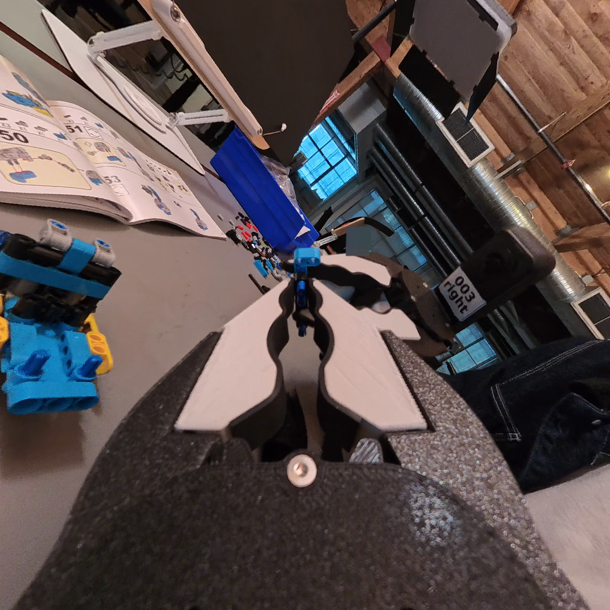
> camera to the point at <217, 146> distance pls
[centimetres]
Estimated at 299.2 centimetres.
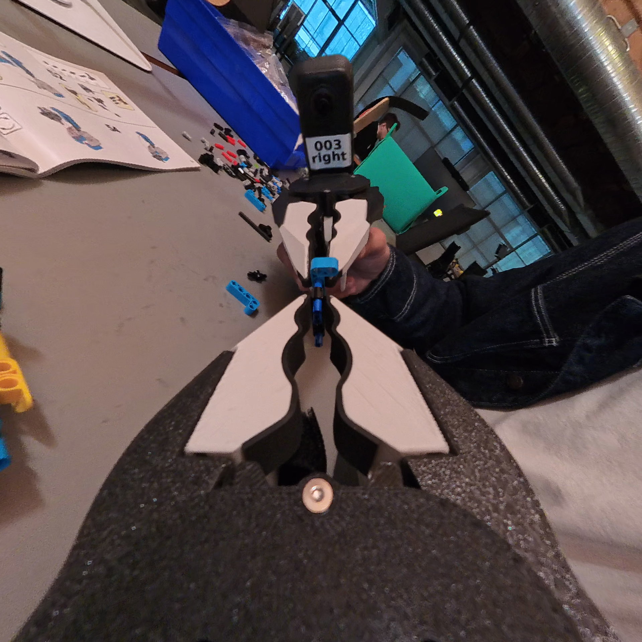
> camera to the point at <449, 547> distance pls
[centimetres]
Estimated at 4.5 centimetres.
